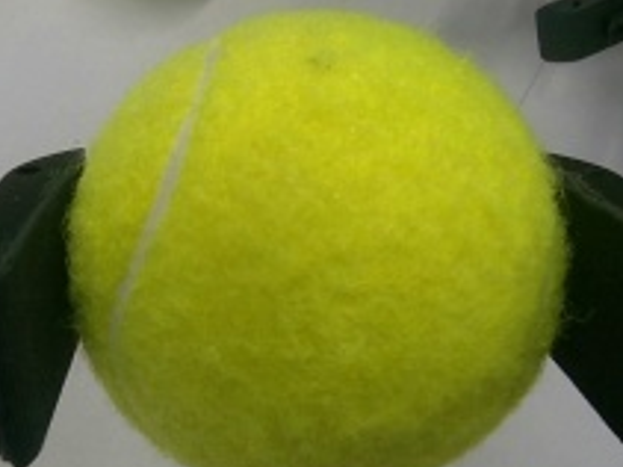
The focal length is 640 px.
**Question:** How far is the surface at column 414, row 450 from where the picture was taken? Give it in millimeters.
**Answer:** 84 millimeters.

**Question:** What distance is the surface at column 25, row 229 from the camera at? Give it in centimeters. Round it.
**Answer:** I'd say 8 centimeters.

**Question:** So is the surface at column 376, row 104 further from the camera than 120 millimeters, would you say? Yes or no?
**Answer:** no

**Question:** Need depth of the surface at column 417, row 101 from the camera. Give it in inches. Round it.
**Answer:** 3 inches, roughly.

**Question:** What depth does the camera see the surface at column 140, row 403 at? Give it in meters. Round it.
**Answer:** It's about 0.09 meters away.

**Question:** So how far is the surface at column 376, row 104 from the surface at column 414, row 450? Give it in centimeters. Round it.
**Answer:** The distance is about 4 centimeters.

